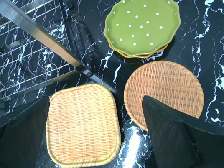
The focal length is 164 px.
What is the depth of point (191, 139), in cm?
7.2
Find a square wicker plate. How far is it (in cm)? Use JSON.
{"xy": [83, 126], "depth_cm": 43.1}
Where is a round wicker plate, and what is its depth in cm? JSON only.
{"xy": [162, 88], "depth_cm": 39.3}
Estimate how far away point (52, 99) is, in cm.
46.2
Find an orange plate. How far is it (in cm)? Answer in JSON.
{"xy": [130, 57], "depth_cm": 43.0}
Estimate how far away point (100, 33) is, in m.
0.51
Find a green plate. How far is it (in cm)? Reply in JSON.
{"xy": [141, 21], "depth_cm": 44.3}
